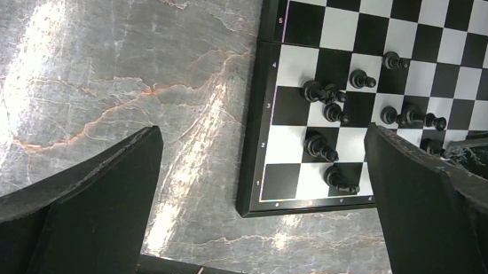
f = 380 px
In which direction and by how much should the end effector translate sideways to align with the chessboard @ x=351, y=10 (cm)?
Right by 7 centimetres.
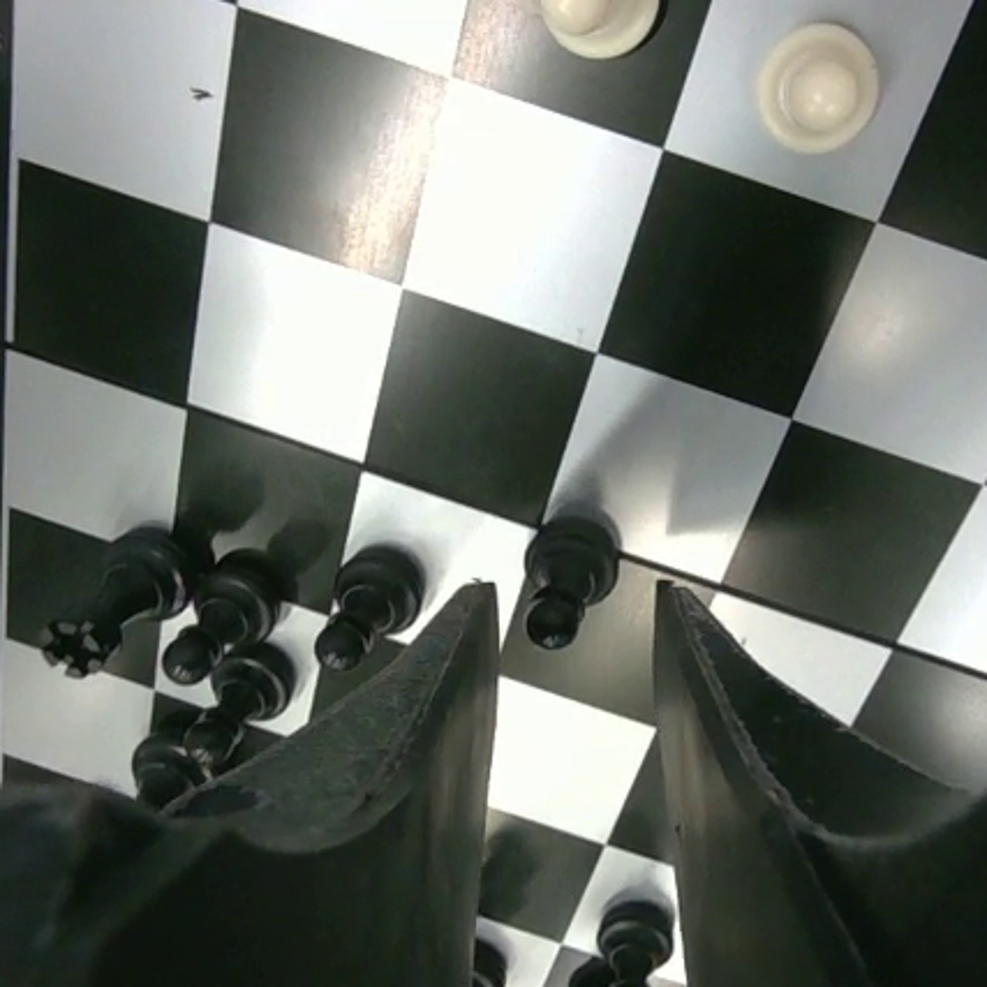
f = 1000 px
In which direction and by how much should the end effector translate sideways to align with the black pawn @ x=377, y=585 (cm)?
Left by 3 centimetres.
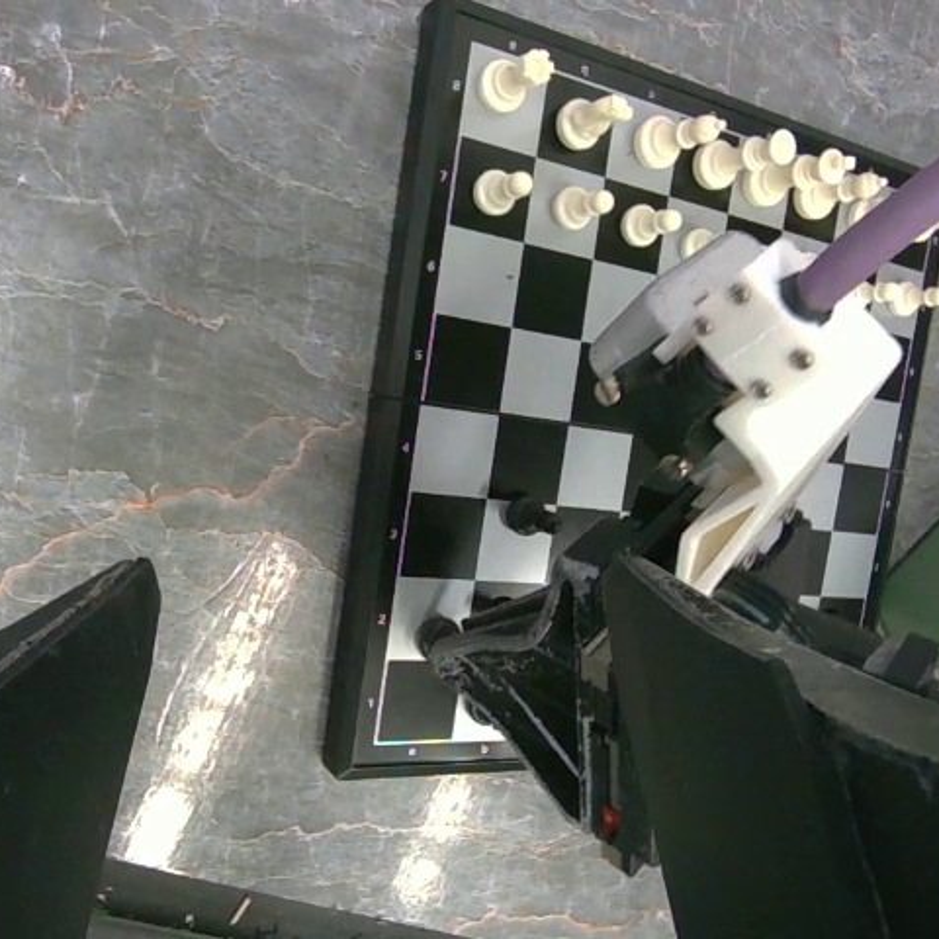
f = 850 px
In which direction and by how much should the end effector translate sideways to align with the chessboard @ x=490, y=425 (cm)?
Right by 4 centimetres.
